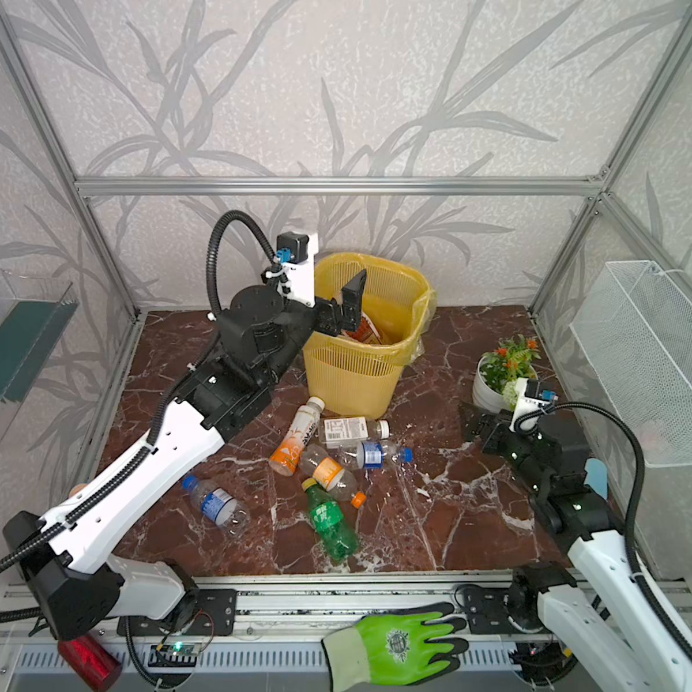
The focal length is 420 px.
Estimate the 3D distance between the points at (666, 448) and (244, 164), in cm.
97.5
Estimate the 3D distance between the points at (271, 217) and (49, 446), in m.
0.72
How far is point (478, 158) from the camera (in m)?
0.94
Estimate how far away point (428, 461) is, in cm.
93.7
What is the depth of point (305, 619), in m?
0.75
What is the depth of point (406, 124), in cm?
88.6
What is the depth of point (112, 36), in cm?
75.7
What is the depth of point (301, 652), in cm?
71.5
